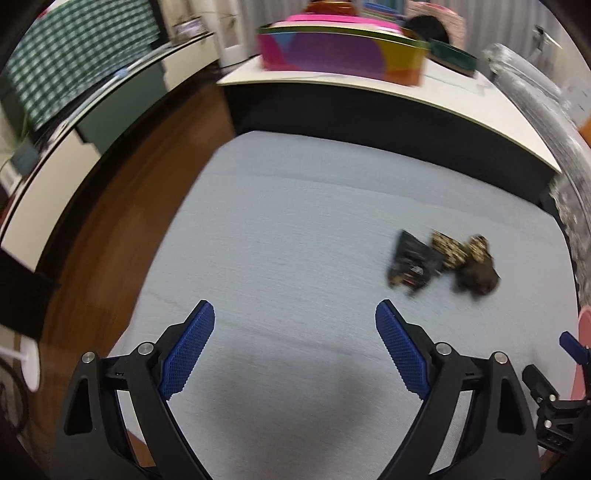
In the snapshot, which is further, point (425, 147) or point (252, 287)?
point (425, 147)

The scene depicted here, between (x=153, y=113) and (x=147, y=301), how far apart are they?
5.166 ft

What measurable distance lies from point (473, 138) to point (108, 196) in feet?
4.21

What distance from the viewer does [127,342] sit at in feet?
0.62

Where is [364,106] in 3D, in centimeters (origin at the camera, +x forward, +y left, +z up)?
(25.3, -9.1, 17.7)

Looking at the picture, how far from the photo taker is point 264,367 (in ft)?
0.59

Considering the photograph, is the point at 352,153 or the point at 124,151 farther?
the point at 124,151

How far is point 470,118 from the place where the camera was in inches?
7.92

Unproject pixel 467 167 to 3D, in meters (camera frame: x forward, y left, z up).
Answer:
(0.260, -0.261, 0.112)

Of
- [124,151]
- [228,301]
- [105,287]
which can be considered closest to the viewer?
[228,301]

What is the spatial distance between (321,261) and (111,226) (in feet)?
3.05

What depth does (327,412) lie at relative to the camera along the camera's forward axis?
6.14 inches

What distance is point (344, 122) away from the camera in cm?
28.5

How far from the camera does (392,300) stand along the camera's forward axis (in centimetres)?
20.1

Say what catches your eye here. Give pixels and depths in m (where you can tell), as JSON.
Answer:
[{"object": "black crumpled wrapper", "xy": [409, 263], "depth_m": 0.198}, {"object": "low cabinet", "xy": [92, 121]}, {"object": "dark brown wad", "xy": [476, 277], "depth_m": 0.172}, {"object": "gold-patterned wrapper", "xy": [453, 249], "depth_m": 0.194}]

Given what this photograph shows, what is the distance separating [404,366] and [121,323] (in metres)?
0.79

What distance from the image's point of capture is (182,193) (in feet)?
2.53

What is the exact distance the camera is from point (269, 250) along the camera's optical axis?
0.778 feet
